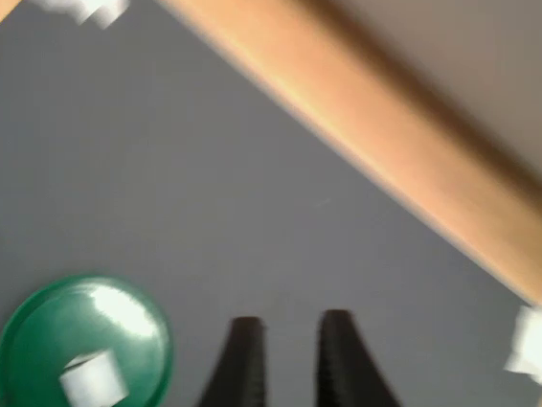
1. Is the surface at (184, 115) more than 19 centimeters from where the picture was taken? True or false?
true
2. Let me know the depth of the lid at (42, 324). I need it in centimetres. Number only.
29.6
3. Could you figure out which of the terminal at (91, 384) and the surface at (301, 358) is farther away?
surface at (301, 358)
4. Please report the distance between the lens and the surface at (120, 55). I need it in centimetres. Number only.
32.5
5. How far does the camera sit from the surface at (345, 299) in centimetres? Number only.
34.3
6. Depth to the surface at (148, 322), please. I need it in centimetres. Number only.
31.0
